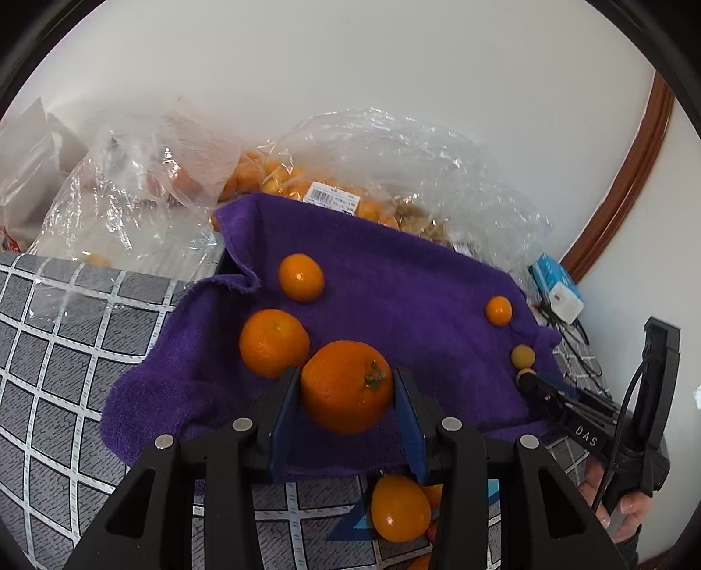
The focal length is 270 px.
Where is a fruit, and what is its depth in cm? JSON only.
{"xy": [346, 380], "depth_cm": 9.9}
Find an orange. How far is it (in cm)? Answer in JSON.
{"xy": [274, 341], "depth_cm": 13.4}
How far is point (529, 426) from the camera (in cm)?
14.8
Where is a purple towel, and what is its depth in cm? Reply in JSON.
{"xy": [400, 293], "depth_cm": 24.4}
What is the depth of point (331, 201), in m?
0.27
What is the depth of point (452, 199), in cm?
33.2
